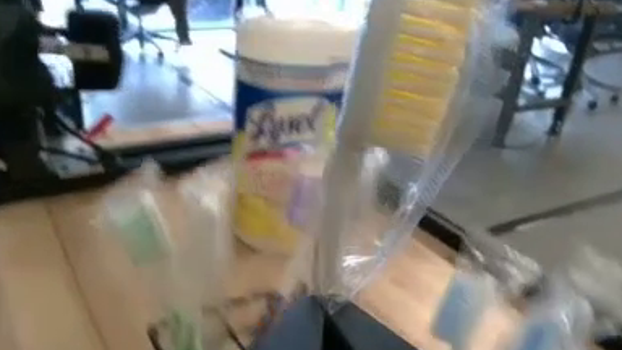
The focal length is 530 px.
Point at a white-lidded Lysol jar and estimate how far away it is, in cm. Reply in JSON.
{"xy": [292, 51], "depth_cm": 41.5}
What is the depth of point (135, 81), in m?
3.547
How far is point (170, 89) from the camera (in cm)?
347.0
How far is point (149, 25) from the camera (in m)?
3.658
